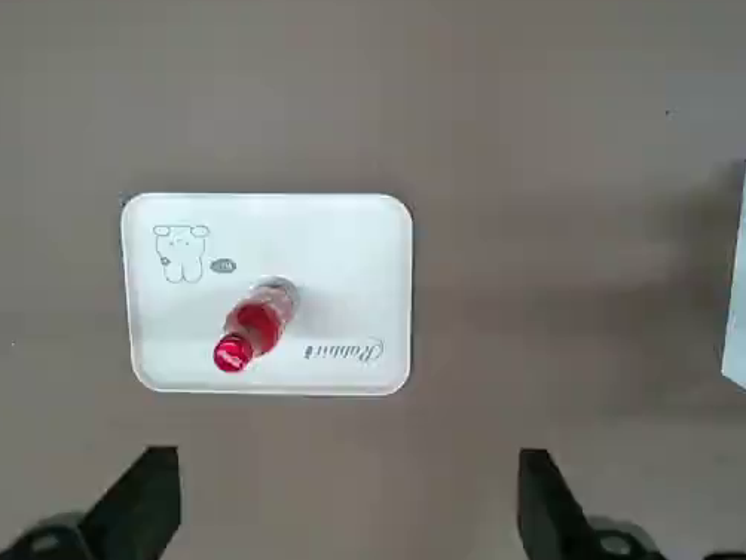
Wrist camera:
the red Coca-Cola bottle L-R distance from jaws: 10.6 centimeters left.
the red Coca-Cola bottle forward distance from tips along the tool axis: 33.5 centimeters.
